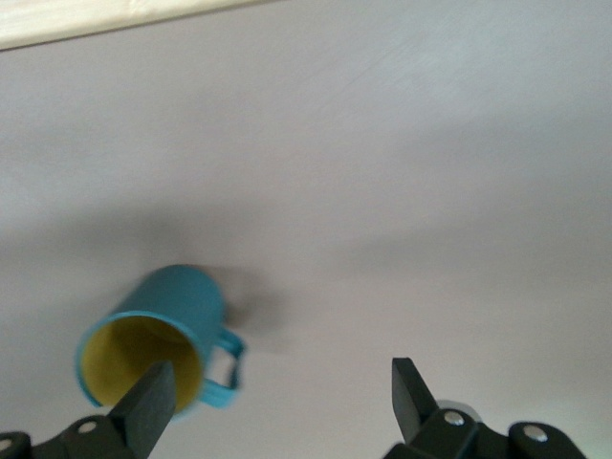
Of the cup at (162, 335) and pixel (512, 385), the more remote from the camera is pixel (512, 385).
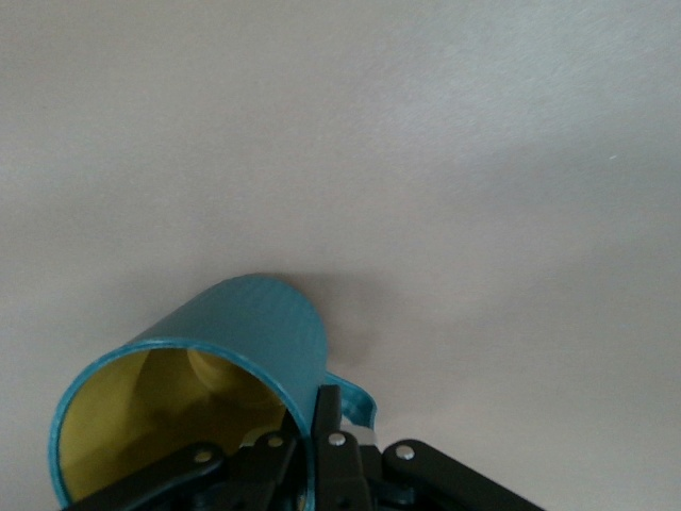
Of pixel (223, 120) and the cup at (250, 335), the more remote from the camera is pixel (223, 120).
